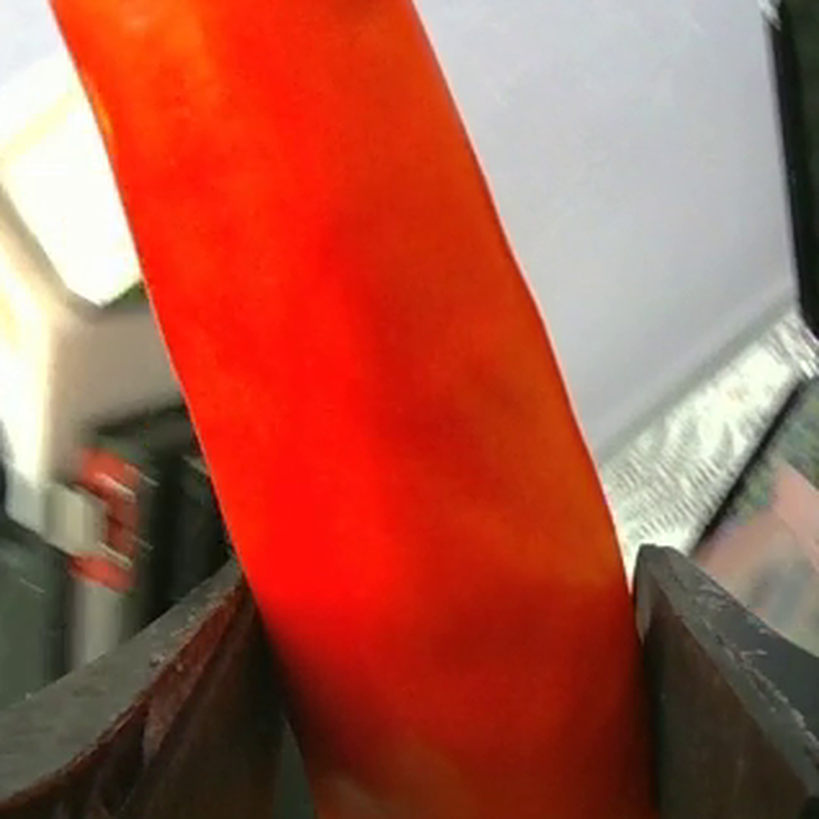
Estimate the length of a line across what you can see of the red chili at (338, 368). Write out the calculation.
Real size ≈ 3.7 cm
Edges: (193, 416), (533, 304)
Size in the image = √((533 − 193)² + (416 − 304)²) = 358 px
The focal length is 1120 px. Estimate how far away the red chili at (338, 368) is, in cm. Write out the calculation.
Depth = focal length × real size / size in the image = 1120 × 3.7 / 358 = 11.6 cm
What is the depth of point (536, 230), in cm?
74.9
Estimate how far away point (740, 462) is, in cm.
60.5
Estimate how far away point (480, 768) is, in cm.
11.8
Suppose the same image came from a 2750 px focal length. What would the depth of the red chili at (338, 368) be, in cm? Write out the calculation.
Depth = focal length × real size / size in the image = 2750 × 3.7 / 358 = 28.4 cm
